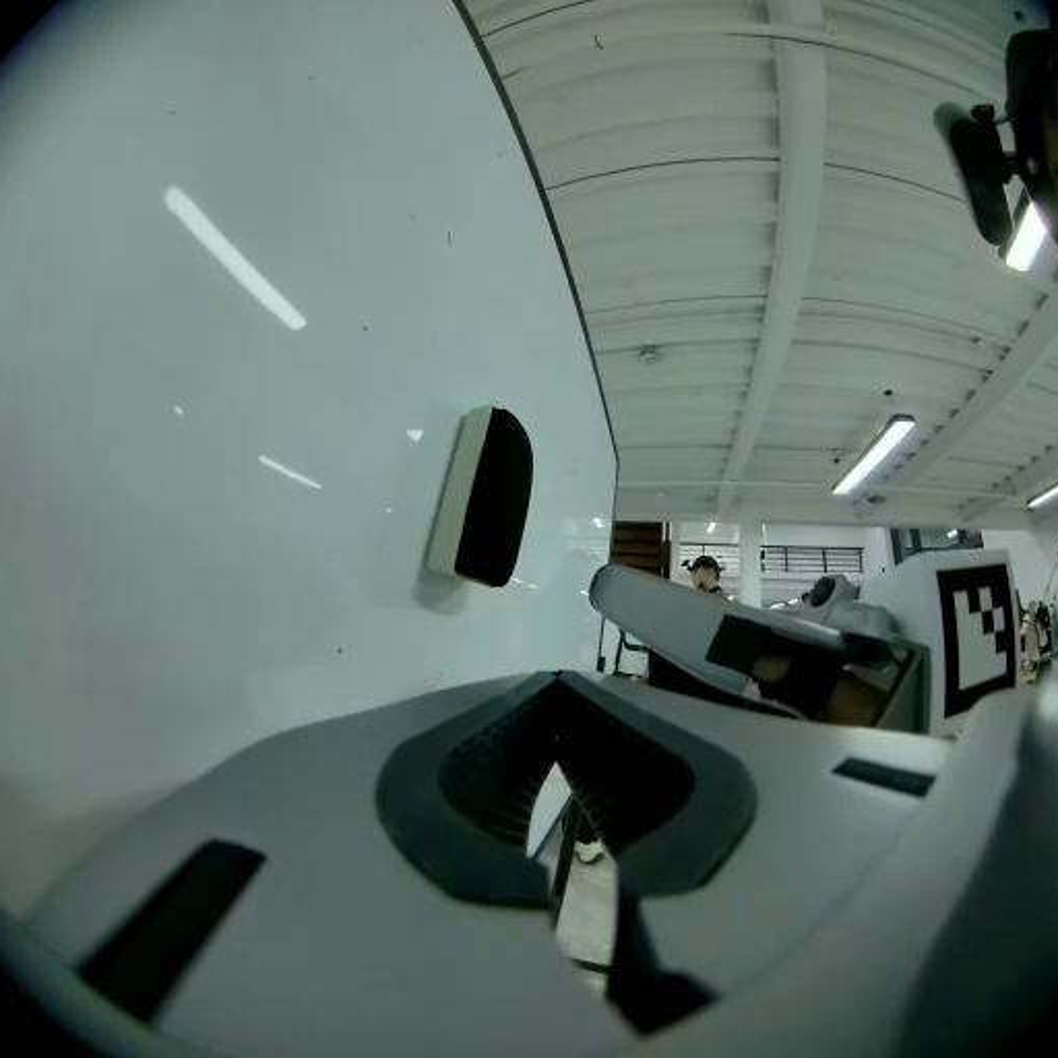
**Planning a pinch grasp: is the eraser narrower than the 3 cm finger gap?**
no

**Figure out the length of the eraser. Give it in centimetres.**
10.6 cm

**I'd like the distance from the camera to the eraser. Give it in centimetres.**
17.8 cm

